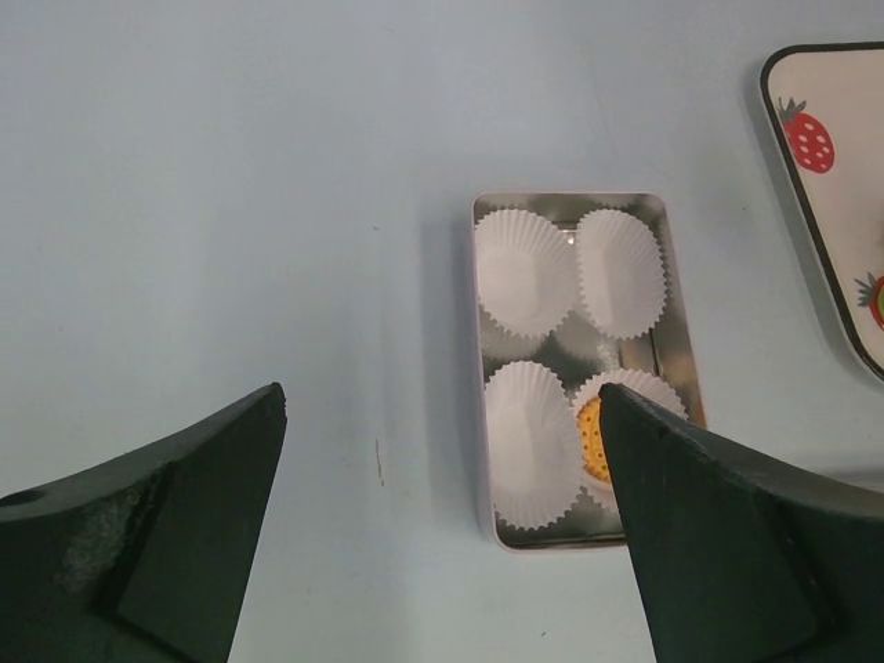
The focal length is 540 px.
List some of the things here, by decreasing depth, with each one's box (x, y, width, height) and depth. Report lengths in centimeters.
white paper baking cup: [475, 210, 102, 127], 31.4 cm
white paper baking cup: [576, 210, 91, 128], 31.4 cm
white paper baking cup: [552, 309, 67, 56], 30.9 cm
white paper baking cup: [479, 307, 67, 55], 30.8 cm
metal baking tray: [472, 192, 234, 359], 30.4 cm
white paper baking cup: [485, 362, 101, 167], 29.8 cm

